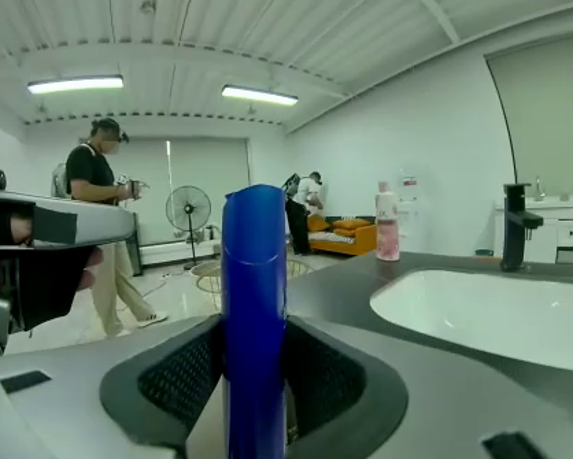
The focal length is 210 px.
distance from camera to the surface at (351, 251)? The surface at (351, 251) sits about 2.92 m away.
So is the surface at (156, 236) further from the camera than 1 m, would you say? yes
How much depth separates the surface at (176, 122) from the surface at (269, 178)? 1.22 m farther.
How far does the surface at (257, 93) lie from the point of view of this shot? About 2.39 m.
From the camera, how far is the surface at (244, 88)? It's about 2.25 m away.
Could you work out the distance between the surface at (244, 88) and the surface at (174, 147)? 2.11 m
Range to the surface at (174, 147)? Looks like 3.50 m.
